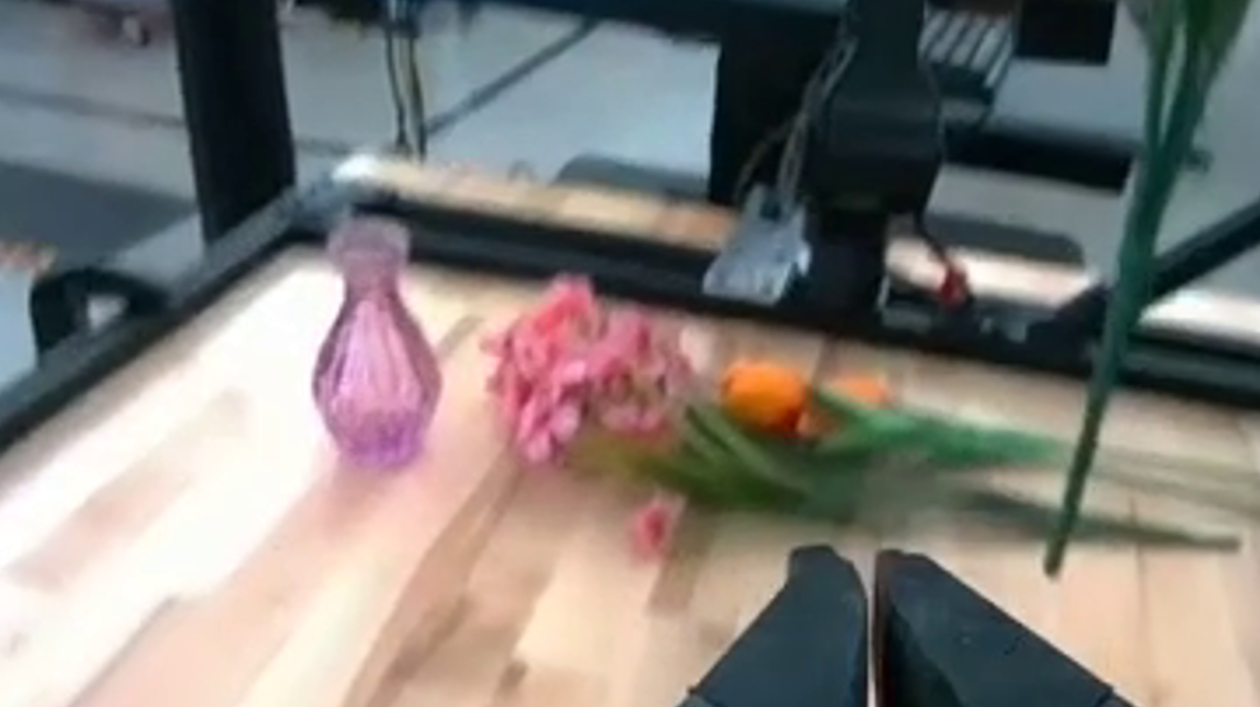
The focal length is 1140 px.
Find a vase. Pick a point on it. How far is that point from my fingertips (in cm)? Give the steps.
Where the fingertips would meet: at (871, 597), depth ≈ 11.0 cm
Vase: at (379, 355), depth ≈ 53.9 cm
Forward = object depth − fingertip depth = 53.9 − 11.0 = 42.9 cm
Right of the fingertips ≈ -19.4 cm
Down from the fingertips ≈ -4.0 cm
Straight-line distance = √(forward² + right² + down²) = √(42.9² + (-19.4)² + (-4.0)²) = 47.3 cm
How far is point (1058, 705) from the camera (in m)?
0.073
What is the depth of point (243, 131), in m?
1.548
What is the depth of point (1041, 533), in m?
0.573
